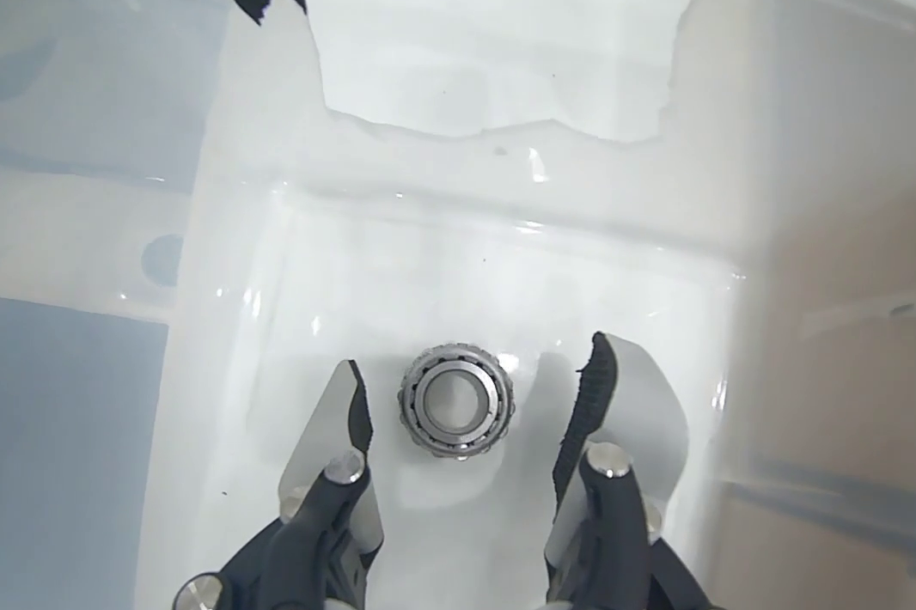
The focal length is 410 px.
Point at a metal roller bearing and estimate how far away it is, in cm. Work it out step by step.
Location: (457, 413)
Edges: (449, 343), (464, 459)
Apparent size = √((464 − 449)² + (459 − 343)²) = 117 px
Real size ≈ 3.6 cm
Distance = focal length × real size ÷ apparent size = 410 × 3.6 ÷ 117 = 12.6 cm
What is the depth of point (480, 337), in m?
0.142
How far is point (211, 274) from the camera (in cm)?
14.1
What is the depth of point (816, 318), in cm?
11.3
